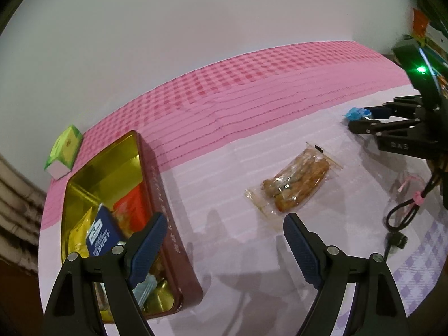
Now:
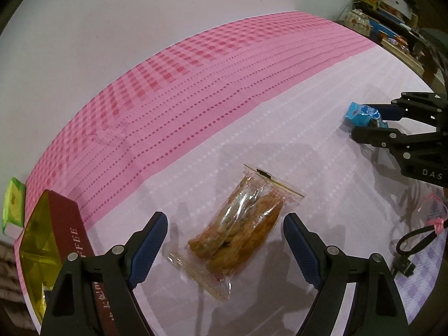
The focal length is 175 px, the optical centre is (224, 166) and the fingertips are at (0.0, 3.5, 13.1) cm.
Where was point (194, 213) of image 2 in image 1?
[268, 167]
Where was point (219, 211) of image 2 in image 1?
[287, 166]
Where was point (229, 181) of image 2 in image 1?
[295, 151]
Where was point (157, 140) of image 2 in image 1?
[242, 118]
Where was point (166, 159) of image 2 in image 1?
[249, 131]
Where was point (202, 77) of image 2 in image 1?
[277, 83]
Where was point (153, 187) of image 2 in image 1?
[238, 146]
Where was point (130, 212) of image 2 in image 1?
[214, 160]
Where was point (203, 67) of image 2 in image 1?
[278, 76]
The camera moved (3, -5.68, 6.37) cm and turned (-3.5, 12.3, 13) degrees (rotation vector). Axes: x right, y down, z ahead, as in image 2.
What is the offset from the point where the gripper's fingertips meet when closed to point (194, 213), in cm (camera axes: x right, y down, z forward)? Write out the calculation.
Same point in image 1: (268, 167)
Lens distortion: small
With the camera's turn undone = (268, 167) rotated by (3.5, -12.3, -13) degrees = (228, 151)
Shift in y = 151 - 213 = -62 px
Pixels from centre = 151 - 166 = -15 px
Depth = (focal length * move down - pixels from centre * move ahead) / shift = (175 * (-5.68) - (-15) * 6.37) / (-62) = (-994 - (-95.55)) / (-62) = -898.45 / (-62) = 14.5 cm
Right of the camera ≈ -2.6 cm
Down from the camera ≈ 4.1 cm
Offset = (right, down, depth) - fingertips = (-2.6, 4.1, 14.5) - (0.0, 3.5, 13.1) = (-2.6, 0.6, 1.4) cm
Between the fingers? maybe
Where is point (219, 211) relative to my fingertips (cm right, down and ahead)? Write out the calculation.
Same point in image 1: (287, 166)
Lens distortion: small
With the camera's turn undone = (287, 166) rotated by (3.5, -12.3, -13) degrees = (245, 146)
Shift in y = 146 - 211 = -65 px
Pixels from centre = 146 - 166 = -20 px
Depth = (focal length * move down - pixels from centre * move ahead) / shift = (175 * (-5.68) - (-20) * 6.37) / (-65) = (-994 - (-127.4)) / (-65) = -866.6 / (-65) = 13.3 cm
Right of the camera = (x - centre x) * depth / focal length = (219 - 224) * 13.3 / 175 = -0.4 cm
Down from the camera = (y - centre y) * depth / focal length = (211 - 166) * 13.3 / 175 = 3.4 cm
Offset = (right, down, depth) - fingertips = (-0.4, 3.4, 13.3) - (0.0, 3.5, 13.1) = (-0.4, -0.1, 0.2) cm
Between the fingers? yes
